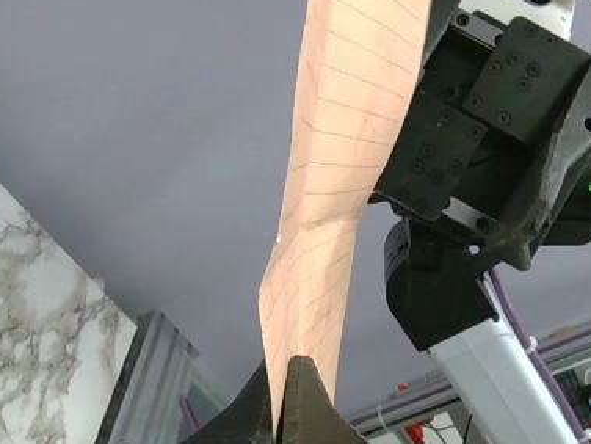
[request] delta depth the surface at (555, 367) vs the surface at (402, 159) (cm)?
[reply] 49.5 centimeters.
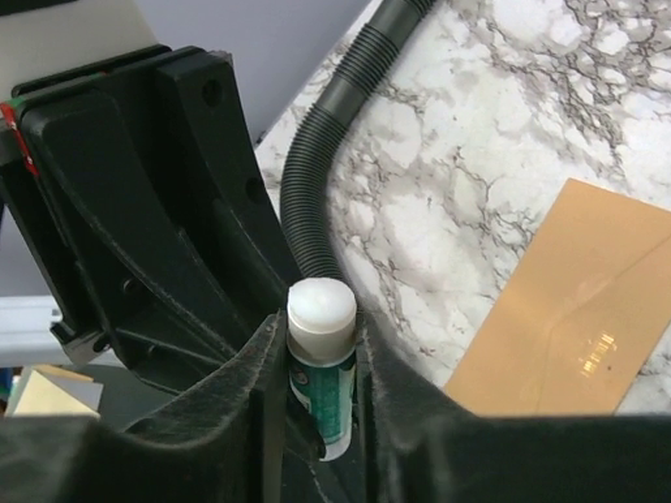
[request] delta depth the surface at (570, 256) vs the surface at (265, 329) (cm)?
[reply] 24.1 centimeters.
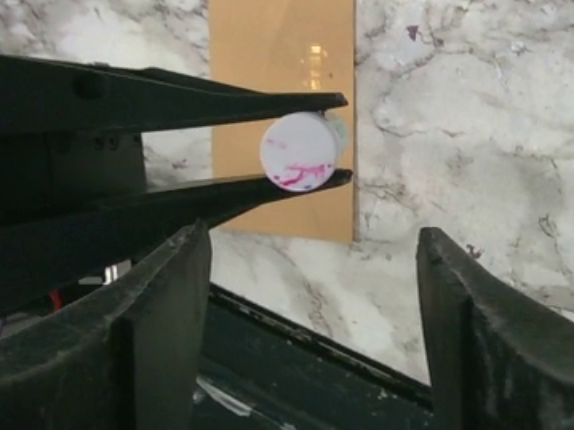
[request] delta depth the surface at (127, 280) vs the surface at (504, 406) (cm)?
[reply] 4.2 centimeters.
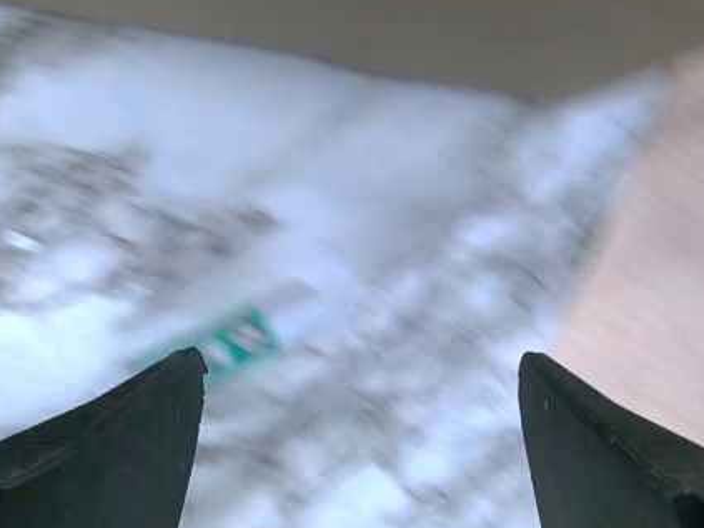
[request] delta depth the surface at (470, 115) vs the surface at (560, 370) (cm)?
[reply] 14.8 centimeters.
